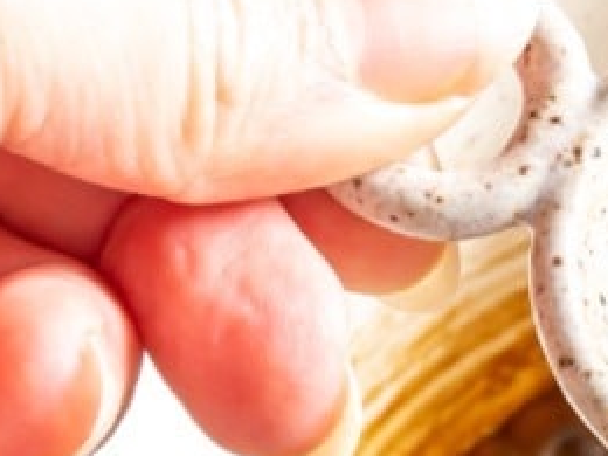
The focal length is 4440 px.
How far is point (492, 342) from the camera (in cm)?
51.1
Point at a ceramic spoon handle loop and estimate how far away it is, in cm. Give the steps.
Location: (510, 169)
Opposite edges: (396, 230), (590, 68)
Size in the image = sqrt((590 - 396)**2 + (230 - 68)**2) = 253 px
Actual size ~ 2.3 cm
Depth = focal length * actual size / size in the image = 4440 * 2.3 / 253 = 40.4 cm
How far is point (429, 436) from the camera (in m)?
0.504
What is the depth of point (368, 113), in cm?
38.4
